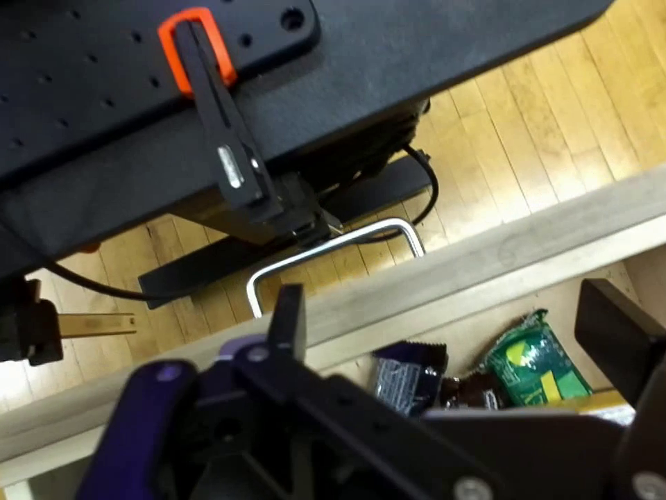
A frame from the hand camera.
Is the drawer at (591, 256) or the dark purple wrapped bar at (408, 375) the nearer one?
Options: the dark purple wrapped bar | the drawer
the drawer
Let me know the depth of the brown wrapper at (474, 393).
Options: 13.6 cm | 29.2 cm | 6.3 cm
29.2 cm
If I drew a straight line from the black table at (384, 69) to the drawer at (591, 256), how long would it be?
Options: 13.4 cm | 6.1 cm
13.4 cm
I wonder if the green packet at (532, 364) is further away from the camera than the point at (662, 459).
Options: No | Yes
Yes
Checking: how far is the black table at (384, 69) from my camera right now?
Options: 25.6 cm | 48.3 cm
25.6 cm
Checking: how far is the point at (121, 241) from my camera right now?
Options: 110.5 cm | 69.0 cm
110.5 cm
